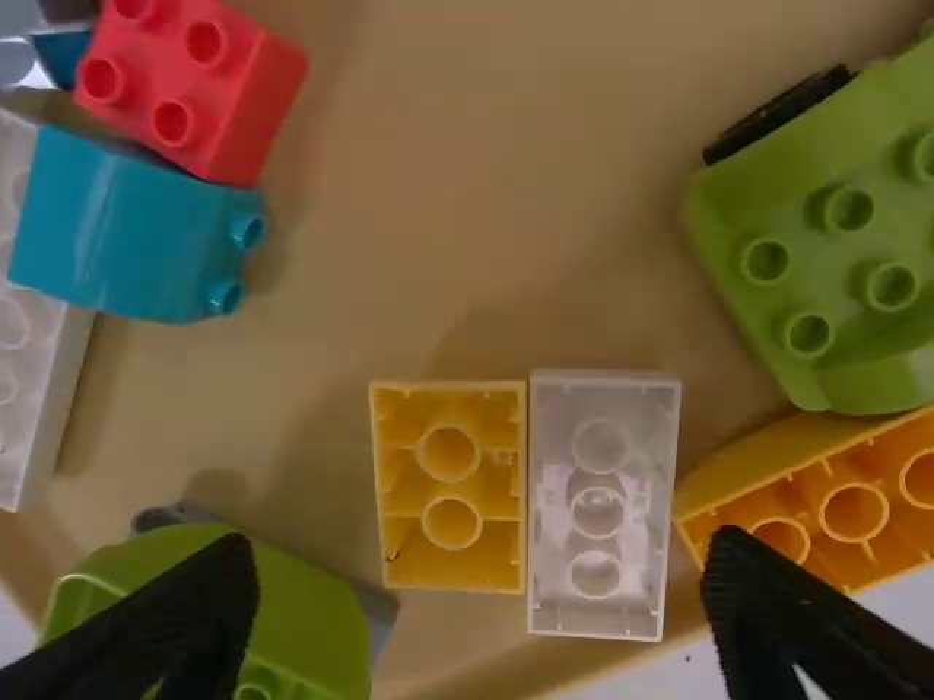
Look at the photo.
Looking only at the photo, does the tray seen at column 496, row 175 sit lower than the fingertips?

No.

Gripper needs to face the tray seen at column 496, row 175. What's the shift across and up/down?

0.3 cm right / 5.3 cm up.

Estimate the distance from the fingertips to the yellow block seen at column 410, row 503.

3.6 cm.

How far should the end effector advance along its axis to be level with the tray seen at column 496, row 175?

6.3 cm.

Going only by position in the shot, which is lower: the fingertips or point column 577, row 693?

Point column 577, row 693.

